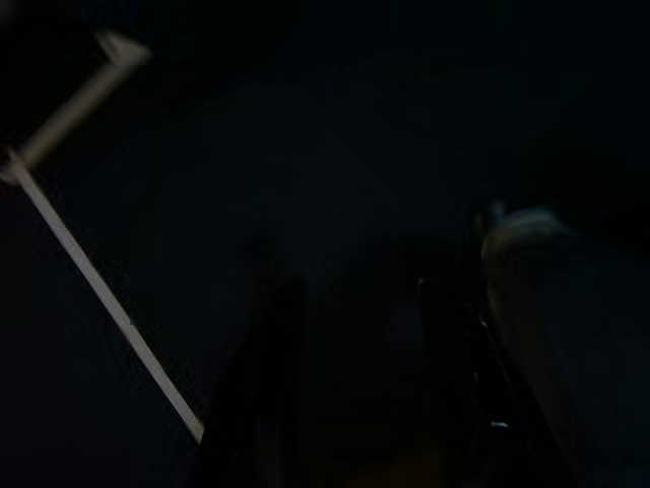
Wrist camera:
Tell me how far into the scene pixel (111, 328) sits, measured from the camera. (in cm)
77.1 centimeters

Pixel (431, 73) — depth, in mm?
602 millimeters

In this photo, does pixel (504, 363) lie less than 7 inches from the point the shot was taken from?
yes

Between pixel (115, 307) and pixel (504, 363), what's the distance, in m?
0.837 meters

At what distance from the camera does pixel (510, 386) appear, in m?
0.074 meters

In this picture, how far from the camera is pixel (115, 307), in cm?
78.5 centimeters

